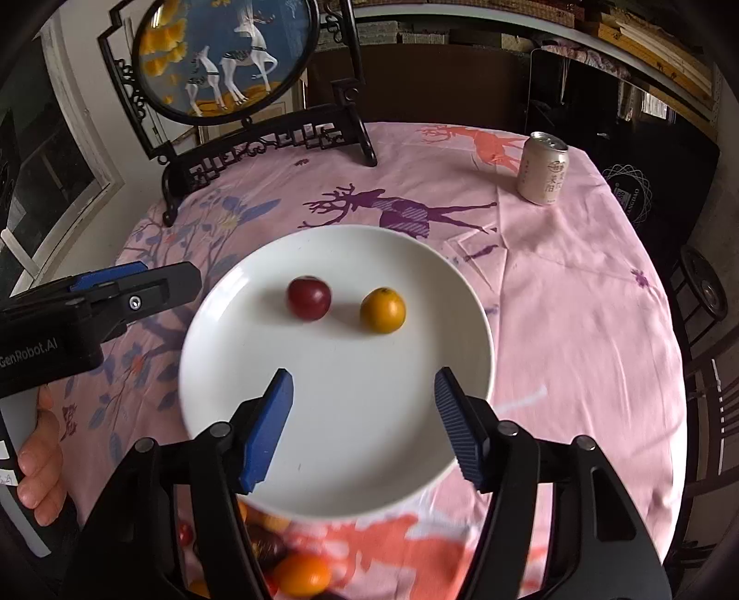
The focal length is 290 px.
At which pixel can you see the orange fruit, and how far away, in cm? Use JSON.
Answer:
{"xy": [383, 310], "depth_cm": 21.6}

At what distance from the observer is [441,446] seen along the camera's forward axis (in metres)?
0.164

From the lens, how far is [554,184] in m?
0.284

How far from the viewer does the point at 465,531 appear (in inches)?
5.57

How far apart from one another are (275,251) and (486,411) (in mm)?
247

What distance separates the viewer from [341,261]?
0.275m

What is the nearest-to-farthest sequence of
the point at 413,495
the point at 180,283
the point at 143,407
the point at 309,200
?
1. the point at 180,283
2. the point at 413,495
3. the point at 143,407
4. the point at 309,200

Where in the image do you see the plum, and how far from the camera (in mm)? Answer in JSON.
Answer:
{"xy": [308, 297], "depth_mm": 228}

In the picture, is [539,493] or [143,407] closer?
[539,493]

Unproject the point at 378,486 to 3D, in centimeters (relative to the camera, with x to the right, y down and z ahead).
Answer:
(0.8, 12.1, 15.8)

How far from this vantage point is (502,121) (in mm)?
793

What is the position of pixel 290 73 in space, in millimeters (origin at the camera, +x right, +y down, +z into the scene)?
(-116, -355, 325)

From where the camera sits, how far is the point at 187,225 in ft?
1.288

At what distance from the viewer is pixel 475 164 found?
1.257 feet

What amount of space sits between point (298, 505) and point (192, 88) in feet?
1.782

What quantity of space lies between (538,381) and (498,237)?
0.529ft

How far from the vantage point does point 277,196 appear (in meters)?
0.382

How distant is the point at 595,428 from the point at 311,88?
4.284 feet

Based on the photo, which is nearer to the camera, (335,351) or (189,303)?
(335,351)
